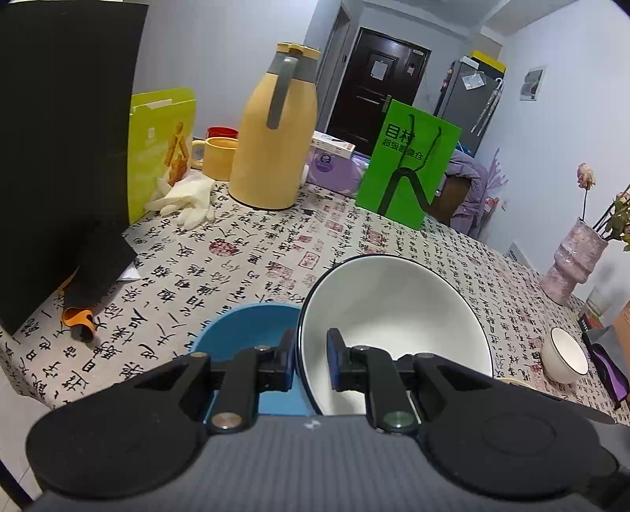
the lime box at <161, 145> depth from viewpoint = 42 centimetres
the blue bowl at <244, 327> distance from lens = 26 centimetres
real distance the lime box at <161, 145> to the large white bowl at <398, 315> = 45 centimetres
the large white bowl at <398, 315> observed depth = 18 centimetres
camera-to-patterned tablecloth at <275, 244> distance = 48 centimetres
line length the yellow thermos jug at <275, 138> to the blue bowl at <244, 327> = 35 centimetres
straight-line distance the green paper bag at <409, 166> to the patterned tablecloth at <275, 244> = 38 centimetres
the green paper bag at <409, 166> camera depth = 64 centimetres
